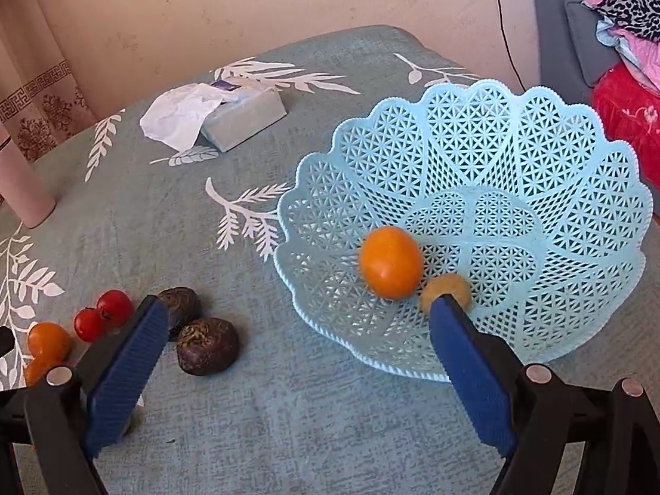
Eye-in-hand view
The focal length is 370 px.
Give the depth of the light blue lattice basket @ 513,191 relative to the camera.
That's 0.222 m.
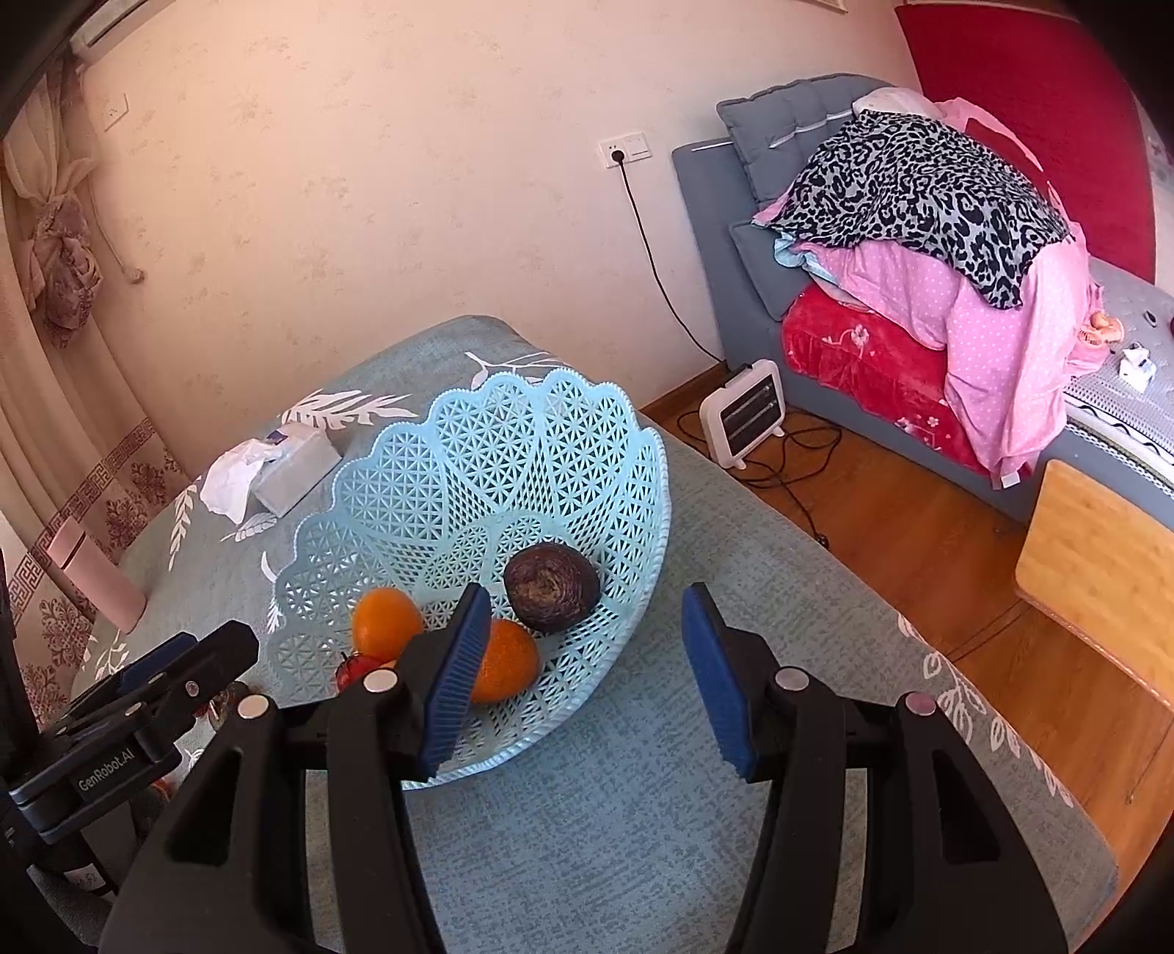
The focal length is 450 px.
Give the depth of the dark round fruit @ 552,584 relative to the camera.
That's 0.181 m.
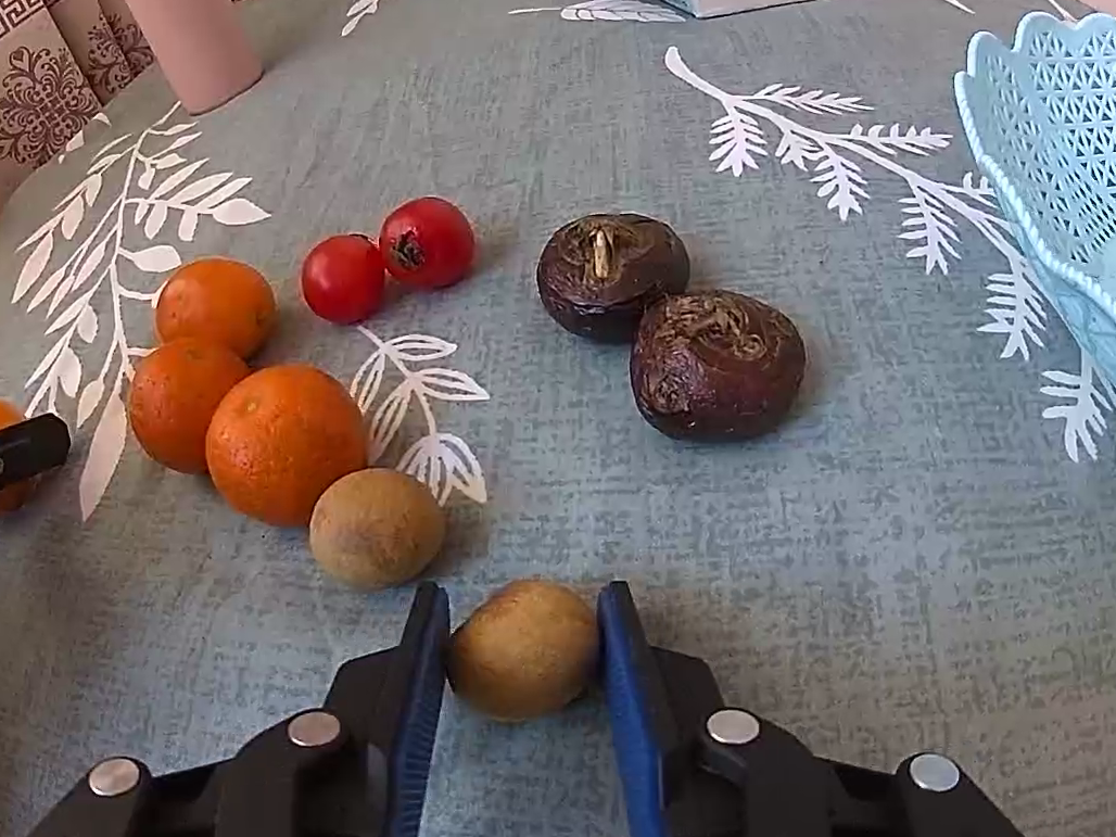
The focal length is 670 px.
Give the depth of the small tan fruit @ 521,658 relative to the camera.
That's 0.106 m.
